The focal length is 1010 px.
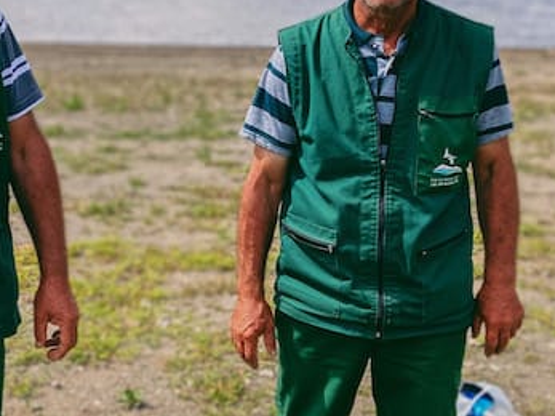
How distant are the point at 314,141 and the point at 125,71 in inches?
881

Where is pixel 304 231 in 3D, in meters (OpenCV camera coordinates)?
(0.10, 0.09, 3.84)

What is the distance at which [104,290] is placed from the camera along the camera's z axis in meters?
8.20

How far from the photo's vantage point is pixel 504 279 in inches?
160

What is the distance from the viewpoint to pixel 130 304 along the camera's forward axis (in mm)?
7959

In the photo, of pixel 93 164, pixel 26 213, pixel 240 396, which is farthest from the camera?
pixel 93 164

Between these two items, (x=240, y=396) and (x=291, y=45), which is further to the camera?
(x=240, y=396)

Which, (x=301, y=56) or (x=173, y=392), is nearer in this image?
(x=301, y=56)

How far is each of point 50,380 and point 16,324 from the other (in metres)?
3.27

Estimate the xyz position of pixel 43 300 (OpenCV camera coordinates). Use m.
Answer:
(-0.86, 0.34, 3.65)

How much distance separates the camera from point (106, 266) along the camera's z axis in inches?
350

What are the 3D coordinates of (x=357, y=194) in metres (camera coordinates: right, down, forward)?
(0.29, -0.05, 3.75)

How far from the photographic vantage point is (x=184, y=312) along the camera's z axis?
7.86 metres

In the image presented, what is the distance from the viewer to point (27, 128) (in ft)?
11.3

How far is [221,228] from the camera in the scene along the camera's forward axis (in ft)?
34.0

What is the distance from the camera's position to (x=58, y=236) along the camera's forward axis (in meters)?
3.59

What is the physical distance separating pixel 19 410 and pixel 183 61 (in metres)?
23.8

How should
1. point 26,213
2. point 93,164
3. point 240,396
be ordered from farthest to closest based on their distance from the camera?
1. point 93,164
2. point 240,396
3. point 26,213

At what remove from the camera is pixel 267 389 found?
6.58 metres

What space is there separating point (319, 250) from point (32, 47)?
3033 centimetres

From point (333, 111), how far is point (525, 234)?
713 centimetres

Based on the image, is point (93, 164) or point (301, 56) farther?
point (93, 164)

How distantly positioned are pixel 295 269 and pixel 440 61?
0.94 m
